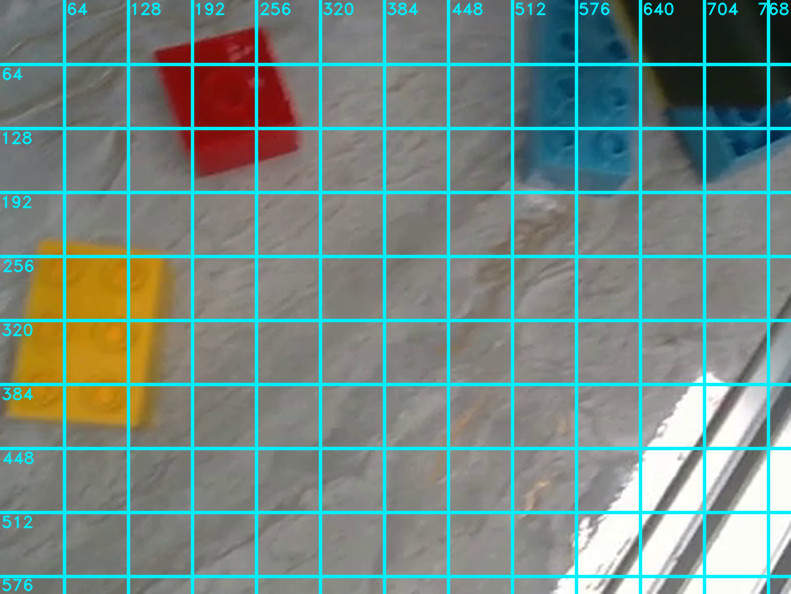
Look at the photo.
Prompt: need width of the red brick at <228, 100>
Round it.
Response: 3 centimeters

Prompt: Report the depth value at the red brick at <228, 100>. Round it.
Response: 22 centimeters

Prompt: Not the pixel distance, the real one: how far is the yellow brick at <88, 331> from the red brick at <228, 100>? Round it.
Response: 7 centimeters

